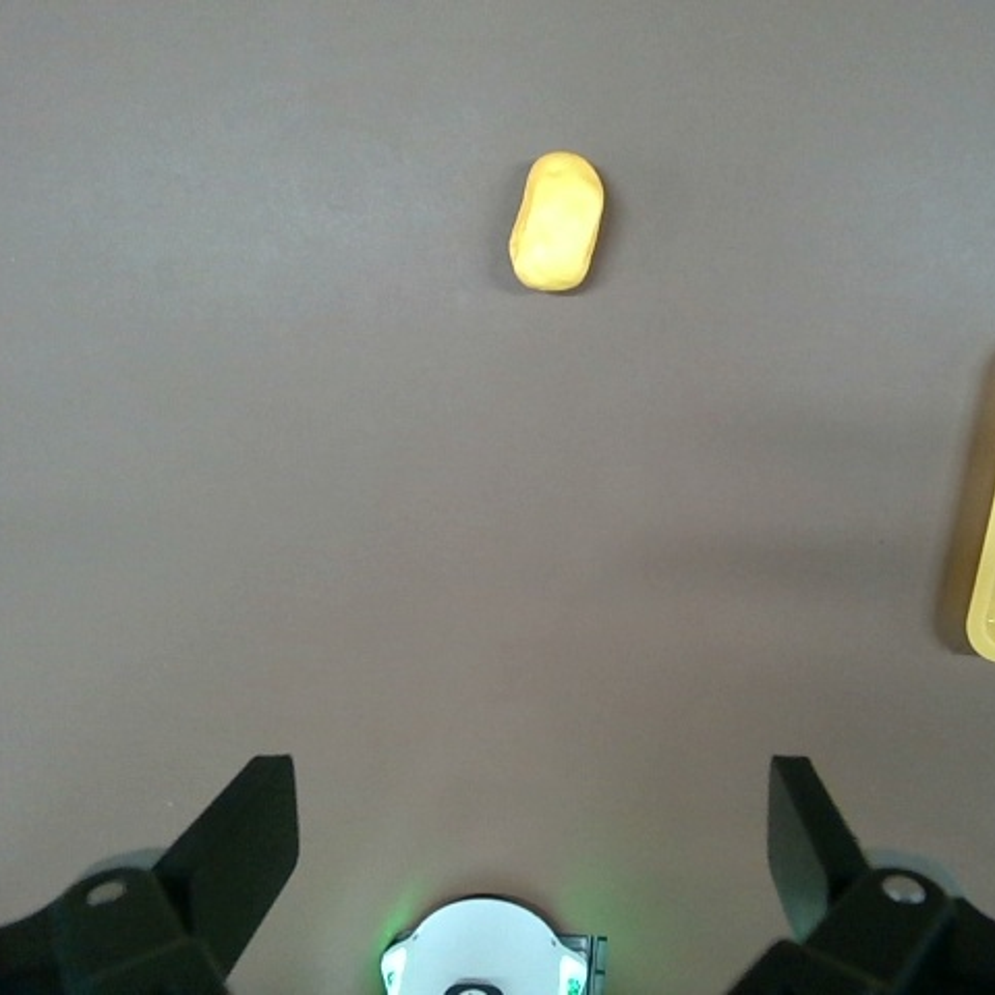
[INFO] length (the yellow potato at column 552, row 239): 3.6 inches
